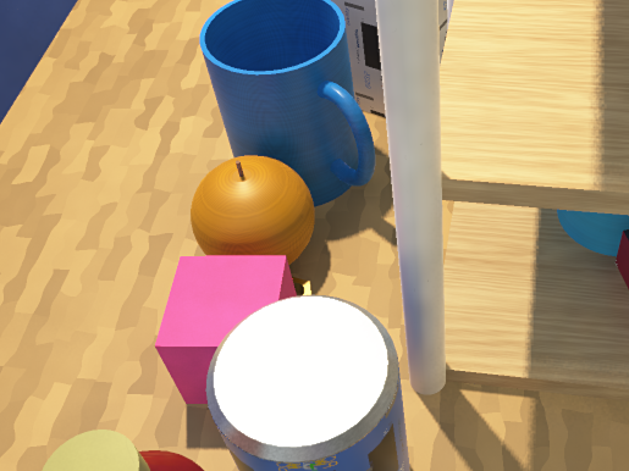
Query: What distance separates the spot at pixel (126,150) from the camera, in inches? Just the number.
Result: 22
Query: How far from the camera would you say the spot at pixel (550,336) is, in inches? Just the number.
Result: 16
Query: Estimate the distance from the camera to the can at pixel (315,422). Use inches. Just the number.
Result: 11
